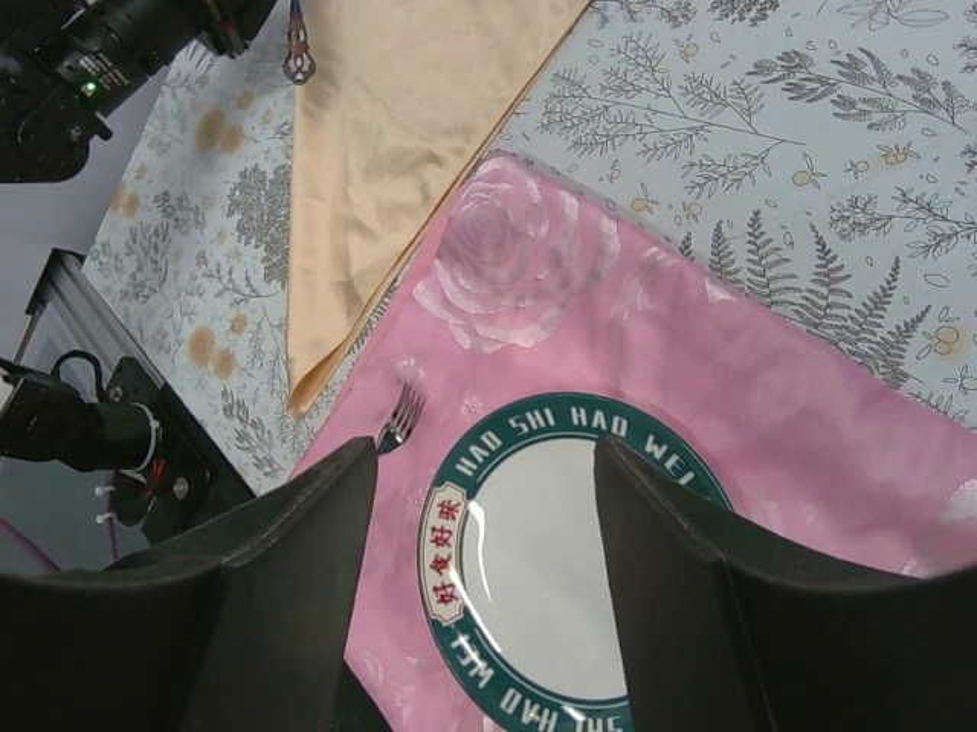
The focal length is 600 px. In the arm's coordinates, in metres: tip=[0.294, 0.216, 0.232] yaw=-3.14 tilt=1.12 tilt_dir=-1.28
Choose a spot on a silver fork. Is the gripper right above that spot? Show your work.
Silver fork: pixel (405, 415)
Spot straight below the gripper: (680, 463)
Gap right in the picture ≈ -0.189 m
Gap up in the picture ≈ 0.034 m
Picture right, in the arm's axes = (cos(yaw), sin(yaw)) = (cos(-3.14), sin(-3.14)) = (-1.000, -0.002)
Picture up, in the arm's axes = (-sin(yaw), cos(yaw)) = (0.002, -1.000)
Move = gap right × picture right + gap up × picture up = -0.189 × (-1.000, -0.002) + 0.034 × (0.002, -1.000) = (0.189, -0.034) m
Target = tip + move = (0.294, 0.216) + (0.189, -0.034) = (0.483, 0.182) m
Distance to move = √(0.189² + (-0.034)²) = 0.192 m
Lined up (within 0.02 m)? 0.192 ≥ 0.02, so no
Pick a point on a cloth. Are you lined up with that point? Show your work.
Cloth: pixel (530, 293)
Spot straight below the gripper: (680, 463)
Gap right in the picture ≈ -0.085 m
Gap up in the picture ≈ 0.106 m
Picture right, in the arm's axes = (cos(yaw), sin(yaw)) = (cos(-3.14), sin(-3.14)) = (-1.000, -0.002)
Picture up, in the arm's axes = (-sin(yaw), cos(yaw)) = (0.002, -1.000)
Move = gap right × picture right + gap up × picture up = -0.085 × (-1.000, -0.002) + 0.106 × (0.002, -1.000) = (0.085, -0.106) m
Target = tip + move = (0.294, 0.216) + (0.085, -0.106) = (0.379, 0.110) m
Distance to move = √(0.085² + (-0.106)²) = 0.136 m
Lined up (within 0.02 m)? 0.136 ≥ 0.02, so no
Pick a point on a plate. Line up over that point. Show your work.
Plate: pixel (510, 549)
Spot straight below the gripper: (680, 463)
Gap right in the picture ≈ -0.103 m
Gap up in the picture ≈ -0.052 m
Picture right, in the arm's axes = (cos(yaw), sin(yaw)) = (cos(-3.14), sin(-3.14)) = (-1.000, -0.002)
Picture up, in the arm's axes = (-sin(yaw), cos(yaw)) = (0.002, -1.000)
Move = gap right × picture right + gap up × picture up = -0.103 × (-1.000, -0.002) + (-0.052) × (0.002, -1.000) = (0.103, 0.052) m
Target = tip + move = (0.294, 0.216) + (0.103, 0.052) = (0.397, 0.268) m
Distance to move = √(0.103² + 0.052²) = 0.115 m
Lined up to begin with (within 0.02 m)? 0.115 ≥ 0.02, so no
